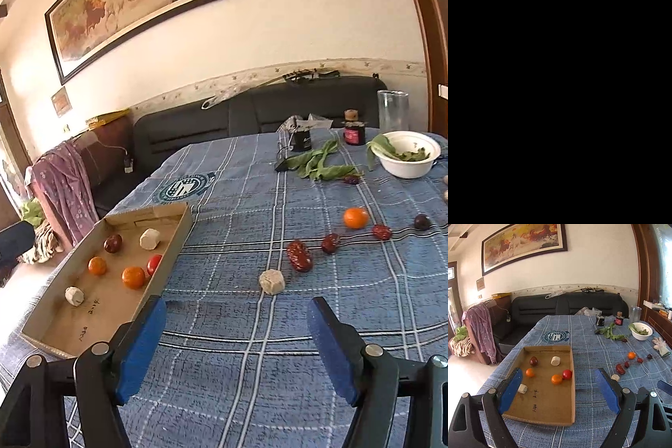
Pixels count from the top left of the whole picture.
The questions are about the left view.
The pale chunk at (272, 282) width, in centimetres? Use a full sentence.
For the pale chunk at (272, 282), the width is 3 cm.
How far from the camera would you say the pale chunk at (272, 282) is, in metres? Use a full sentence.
The estimated depth of the pale chunk at (272, 282) from the camera is 0.27 m.
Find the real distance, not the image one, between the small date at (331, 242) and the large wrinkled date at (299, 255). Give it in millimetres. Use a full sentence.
The estimated distance from the large wrinkled date at (299, 255) to the small date at (331, 242) is 49 mm.
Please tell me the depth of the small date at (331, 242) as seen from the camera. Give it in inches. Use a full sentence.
From where the picture was taken, the small date at (331, 242) is about 12 in away.
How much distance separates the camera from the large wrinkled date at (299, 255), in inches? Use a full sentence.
The distance from the camera to the large wrinkled date at (299, 255) is 11 in.
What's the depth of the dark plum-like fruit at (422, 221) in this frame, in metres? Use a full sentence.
The distance between the lens and the dark plum-like fruit at (422, 221) is 0.27 m.
